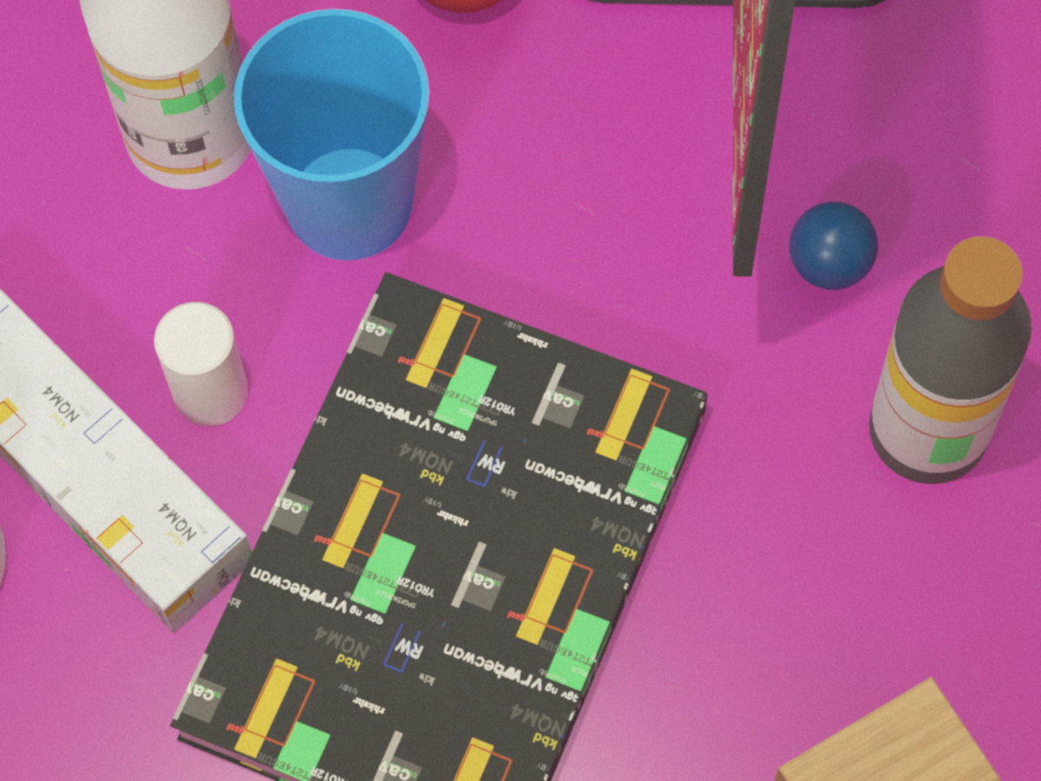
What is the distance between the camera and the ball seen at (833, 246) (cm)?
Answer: roughly 120 centimetres
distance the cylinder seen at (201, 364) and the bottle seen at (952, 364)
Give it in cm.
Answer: roughly 32 centimetres
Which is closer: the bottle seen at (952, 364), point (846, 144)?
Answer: the bottle seen at (952, 364)
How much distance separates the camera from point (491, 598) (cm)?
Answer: roughly 115 centimetres
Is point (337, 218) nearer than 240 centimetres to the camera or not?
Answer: yep
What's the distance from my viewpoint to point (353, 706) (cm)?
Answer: roughly 113 centimetres
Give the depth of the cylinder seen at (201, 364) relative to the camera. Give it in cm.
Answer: roughly 115 centimetres
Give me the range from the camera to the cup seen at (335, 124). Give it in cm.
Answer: roughly 124 centimetres
